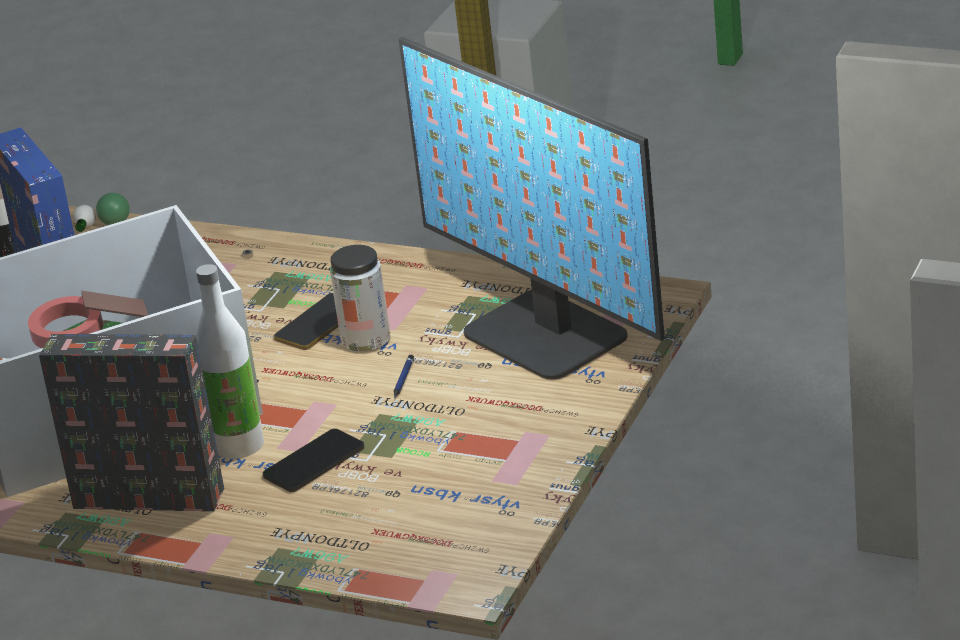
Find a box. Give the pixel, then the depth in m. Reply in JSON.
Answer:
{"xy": [132, 421], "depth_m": 3.931}

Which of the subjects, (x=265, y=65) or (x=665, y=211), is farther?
(x=265, y=65)

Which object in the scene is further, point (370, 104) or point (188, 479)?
point (370, 104)

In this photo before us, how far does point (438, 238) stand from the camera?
6.079m

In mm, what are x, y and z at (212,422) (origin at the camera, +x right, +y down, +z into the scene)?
(-390, 150, 4082)

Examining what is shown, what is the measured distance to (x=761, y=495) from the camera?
5141 millimetres

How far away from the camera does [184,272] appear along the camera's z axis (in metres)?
4.375

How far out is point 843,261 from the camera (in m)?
5.817

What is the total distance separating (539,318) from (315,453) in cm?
44.7

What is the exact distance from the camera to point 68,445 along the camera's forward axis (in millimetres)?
3974

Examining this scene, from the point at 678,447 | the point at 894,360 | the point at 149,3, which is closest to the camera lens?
the point at 894,360

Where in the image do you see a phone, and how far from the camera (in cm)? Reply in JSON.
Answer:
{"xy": [310, 325], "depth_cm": 438.5}

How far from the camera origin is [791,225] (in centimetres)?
596.5

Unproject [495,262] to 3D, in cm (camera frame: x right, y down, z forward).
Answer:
(2.5, -9.3, 450.6)

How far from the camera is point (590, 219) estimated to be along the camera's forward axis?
4070mm

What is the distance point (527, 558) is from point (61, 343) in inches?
28.40

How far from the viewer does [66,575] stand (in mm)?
5159

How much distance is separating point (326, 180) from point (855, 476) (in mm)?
1885

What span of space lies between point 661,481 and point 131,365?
5.199 ft
